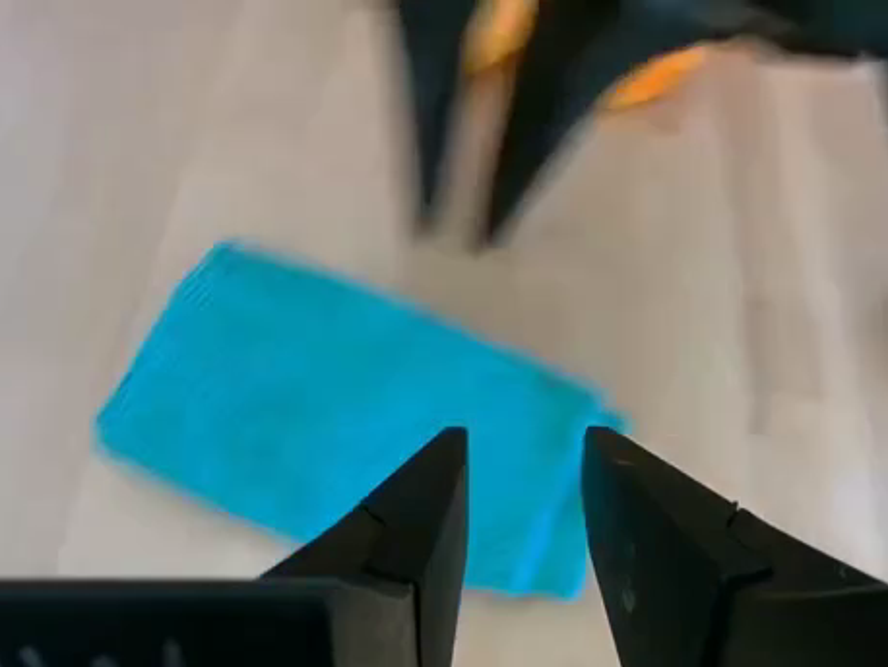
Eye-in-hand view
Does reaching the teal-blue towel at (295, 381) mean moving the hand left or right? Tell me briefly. Relative to my fingers, the teal-blue towel at (295, 381) is on my left.
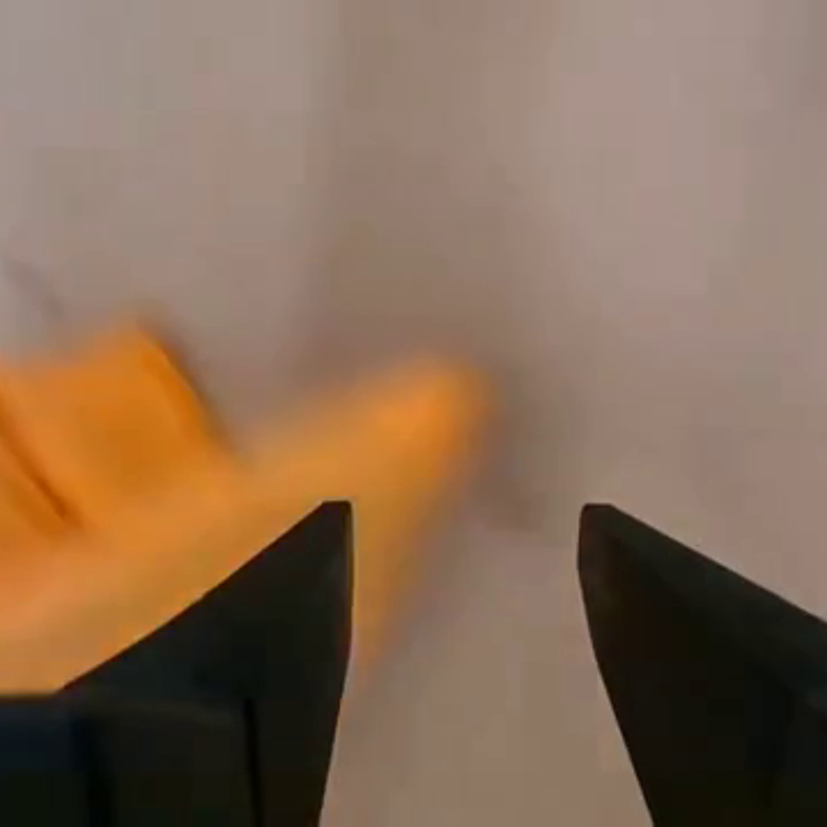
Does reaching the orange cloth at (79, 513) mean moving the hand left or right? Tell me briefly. Relative to my fingers, the orange cloth at (79, 513) is on my left.
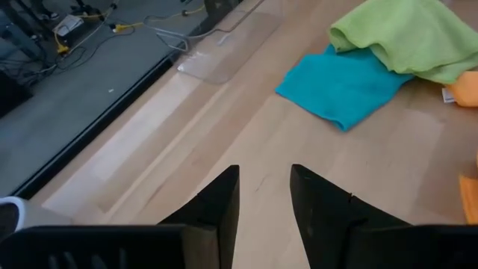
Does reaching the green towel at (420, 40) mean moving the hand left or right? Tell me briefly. Relative to my fingers, the green towel at (420, 40) is on my right.
